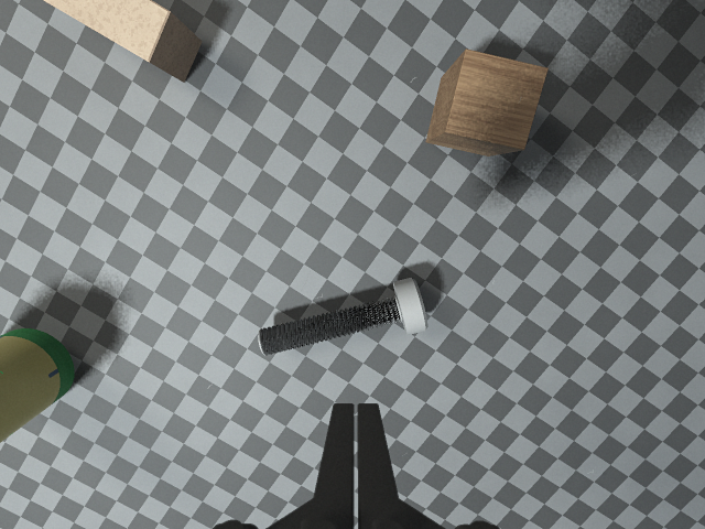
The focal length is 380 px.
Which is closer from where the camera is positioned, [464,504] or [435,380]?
[435,380]

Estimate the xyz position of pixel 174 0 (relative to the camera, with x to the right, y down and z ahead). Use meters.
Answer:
(-0.113, -0.167, 0.241)

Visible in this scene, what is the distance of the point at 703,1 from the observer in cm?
24.2

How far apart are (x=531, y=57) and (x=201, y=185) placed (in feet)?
0.777

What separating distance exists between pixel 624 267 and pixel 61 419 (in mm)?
449

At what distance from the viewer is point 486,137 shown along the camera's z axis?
20.5cm

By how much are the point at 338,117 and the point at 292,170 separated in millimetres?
47

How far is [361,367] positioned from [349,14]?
9.64 inches

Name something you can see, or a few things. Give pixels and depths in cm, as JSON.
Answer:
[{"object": "box", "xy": [139, 30], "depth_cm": 20.3}, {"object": "bolt", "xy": [349, 321], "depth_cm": 26.0}, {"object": "block", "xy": [486, 104], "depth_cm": 20.1}]

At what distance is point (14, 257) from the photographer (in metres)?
0.276

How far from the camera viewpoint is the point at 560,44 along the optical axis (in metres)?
0.247

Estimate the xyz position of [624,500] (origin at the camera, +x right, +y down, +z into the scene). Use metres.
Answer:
(0.230, 0.200, 0.322)

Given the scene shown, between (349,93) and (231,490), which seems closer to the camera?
(349,93)

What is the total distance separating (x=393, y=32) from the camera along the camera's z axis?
0.245 meters

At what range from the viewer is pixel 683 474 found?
317 millimetres

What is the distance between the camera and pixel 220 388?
29.9 centimetres

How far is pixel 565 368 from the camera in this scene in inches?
11.65

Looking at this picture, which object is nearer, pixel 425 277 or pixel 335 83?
pixel 335 83
